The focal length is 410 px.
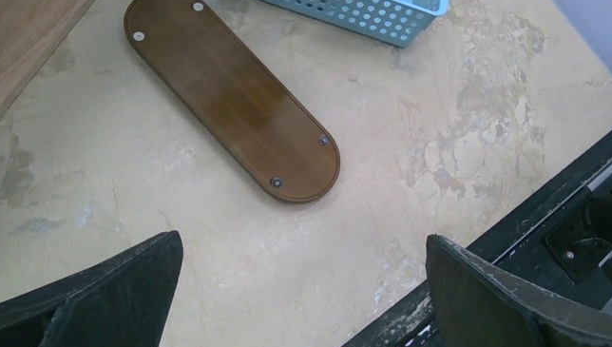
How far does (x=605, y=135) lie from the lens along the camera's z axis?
2.009 ft

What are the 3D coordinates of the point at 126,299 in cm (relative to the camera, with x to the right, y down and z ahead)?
(-4.6, 3.3, 10.8)

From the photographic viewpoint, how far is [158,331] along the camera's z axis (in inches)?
5.10

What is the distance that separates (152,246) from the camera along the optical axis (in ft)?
0.41

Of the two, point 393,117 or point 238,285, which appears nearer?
point 238,285

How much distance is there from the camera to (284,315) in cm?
42.1

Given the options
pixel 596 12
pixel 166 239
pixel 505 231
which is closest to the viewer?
pixel 166 239

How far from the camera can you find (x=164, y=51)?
1.499ft

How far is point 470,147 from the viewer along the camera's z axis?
54.4 centimetres

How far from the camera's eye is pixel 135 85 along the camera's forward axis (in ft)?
1.52

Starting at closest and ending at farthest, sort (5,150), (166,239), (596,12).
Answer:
(166,239) < (5,150) < (596,12)

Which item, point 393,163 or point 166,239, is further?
point 393,163

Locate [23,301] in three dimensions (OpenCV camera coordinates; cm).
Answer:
(-5.9, 2.7, 8.7)

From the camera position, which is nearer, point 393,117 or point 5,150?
point 5,150

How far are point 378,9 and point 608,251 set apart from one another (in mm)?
434

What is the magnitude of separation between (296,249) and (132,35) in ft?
0.96

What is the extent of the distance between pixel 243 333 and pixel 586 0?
768mm

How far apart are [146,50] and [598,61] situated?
701mm

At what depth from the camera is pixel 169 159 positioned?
0.45 meters

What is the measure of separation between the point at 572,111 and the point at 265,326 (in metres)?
0.55

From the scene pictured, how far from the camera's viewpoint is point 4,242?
0.39 meters

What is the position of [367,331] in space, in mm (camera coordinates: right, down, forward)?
(66, 169, 437)

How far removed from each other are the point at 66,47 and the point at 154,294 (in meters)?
0.44
